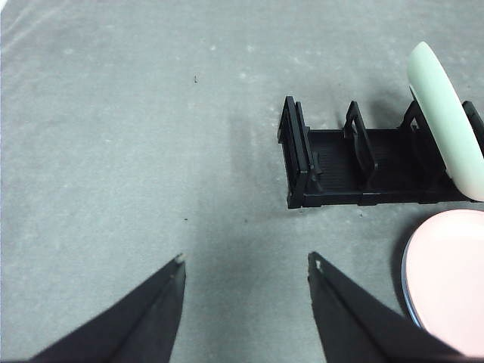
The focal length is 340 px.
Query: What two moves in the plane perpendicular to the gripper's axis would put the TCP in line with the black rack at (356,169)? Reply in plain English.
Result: To center the black rack at (356,169) on the tool axis, the gripper moves 14 cm to the right and 7 cm down.
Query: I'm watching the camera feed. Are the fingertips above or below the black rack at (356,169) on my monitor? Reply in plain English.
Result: In the picture, the fingertips are below the black rack at (356,169).
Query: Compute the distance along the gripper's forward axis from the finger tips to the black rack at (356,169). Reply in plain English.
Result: The axial distance from the jaws to the black rack at (356,169) is 32 cm.
